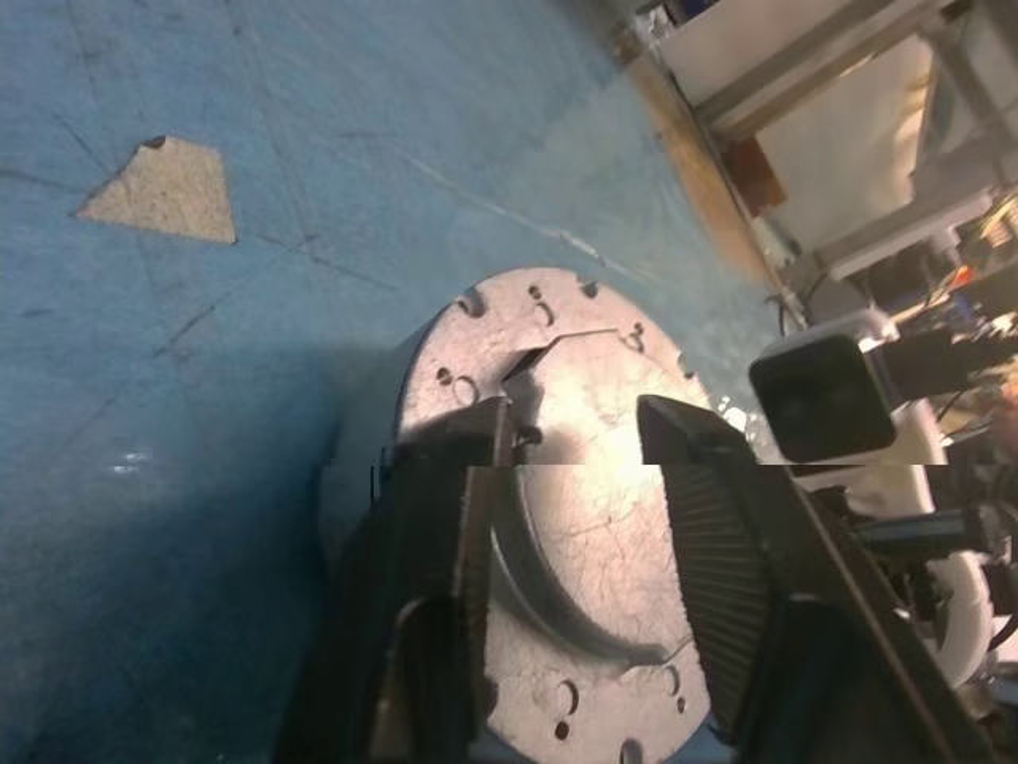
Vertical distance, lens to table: 9.2 centimeters
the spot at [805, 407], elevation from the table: 6.8 centimeters
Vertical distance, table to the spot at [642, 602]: 3.8 centimeters
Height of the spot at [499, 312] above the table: 3.4 centimeters
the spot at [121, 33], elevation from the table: 0.0 centimeters
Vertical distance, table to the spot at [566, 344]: 4.2 centimeters
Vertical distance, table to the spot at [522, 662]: 2.5 centimeters
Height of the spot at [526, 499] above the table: 3.4 centimeters
